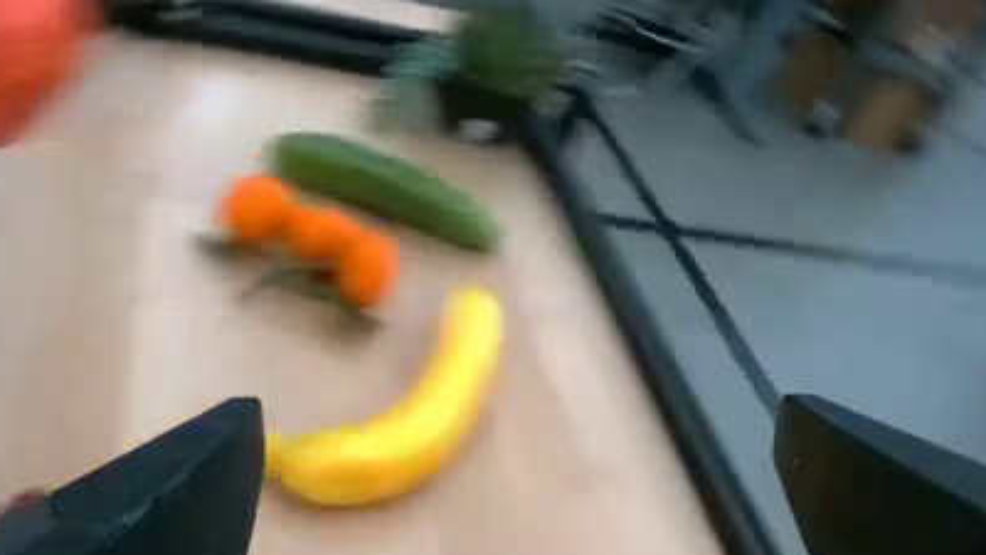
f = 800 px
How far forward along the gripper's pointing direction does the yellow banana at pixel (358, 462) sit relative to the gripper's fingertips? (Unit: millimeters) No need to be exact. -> roughly 209 mm
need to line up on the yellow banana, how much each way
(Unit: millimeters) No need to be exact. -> 48 mm to the left, 141 mm down
